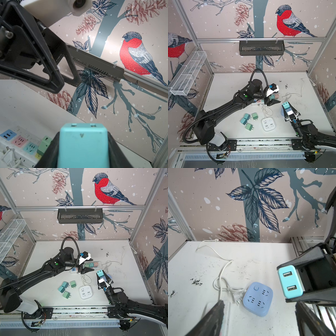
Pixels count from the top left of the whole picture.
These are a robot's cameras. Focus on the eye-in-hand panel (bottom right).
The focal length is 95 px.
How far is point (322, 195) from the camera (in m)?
0.481
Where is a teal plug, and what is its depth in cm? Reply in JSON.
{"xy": [290, 281], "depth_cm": 13.0}
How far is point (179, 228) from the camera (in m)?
0.619
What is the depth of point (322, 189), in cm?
46.1
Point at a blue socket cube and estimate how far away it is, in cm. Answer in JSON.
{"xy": [258, 299], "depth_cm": 34.1}
